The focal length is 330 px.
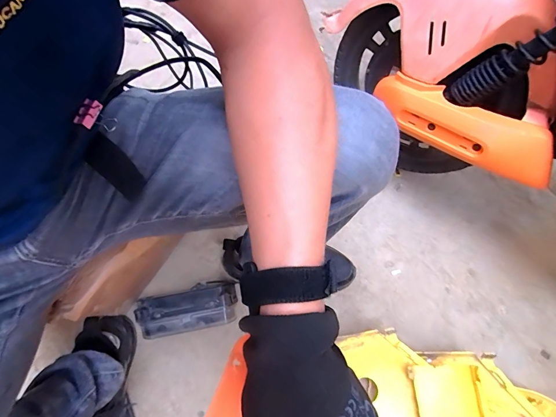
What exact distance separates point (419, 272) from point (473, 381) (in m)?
0.24

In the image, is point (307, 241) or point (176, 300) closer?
point (307, 241)

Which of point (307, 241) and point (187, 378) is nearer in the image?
point (307, 241)

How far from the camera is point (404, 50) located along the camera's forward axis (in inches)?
21.99

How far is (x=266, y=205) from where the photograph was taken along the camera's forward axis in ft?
0.70

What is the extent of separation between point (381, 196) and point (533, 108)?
0.34 meters

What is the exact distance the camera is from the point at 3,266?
322 millimetres

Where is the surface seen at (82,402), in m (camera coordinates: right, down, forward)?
(-0.260, 0.259, 0.445)

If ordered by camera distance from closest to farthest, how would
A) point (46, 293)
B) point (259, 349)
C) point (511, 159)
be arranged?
point (259, 349) < point (46, 293) < point (511, 159)

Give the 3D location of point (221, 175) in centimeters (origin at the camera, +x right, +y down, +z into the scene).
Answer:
(-5.3, -3.1, 31.6)

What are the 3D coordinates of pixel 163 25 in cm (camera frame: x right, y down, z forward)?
(-15.3, -24.3, 44.5)

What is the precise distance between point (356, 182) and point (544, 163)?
17.46 inches

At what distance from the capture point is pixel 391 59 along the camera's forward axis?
0.68 m

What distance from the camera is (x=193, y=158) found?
32.4 cm

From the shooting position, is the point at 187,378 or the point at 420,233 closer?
the point at 187,378

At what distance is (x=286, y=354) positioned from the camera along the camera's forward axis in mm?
193

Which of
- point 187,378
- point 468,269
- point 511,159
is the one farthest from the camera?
point 468,269

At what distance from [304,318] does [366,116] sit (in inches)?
6.67

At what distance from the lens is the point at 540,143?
1.690ft

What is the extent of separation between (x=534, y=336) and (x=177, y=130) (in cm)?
78.8

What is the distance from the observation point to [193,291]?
0.64 meters

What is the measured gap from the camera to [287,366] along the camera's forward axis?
0.19 metres

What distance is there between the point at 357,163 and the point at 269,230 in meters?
0.10
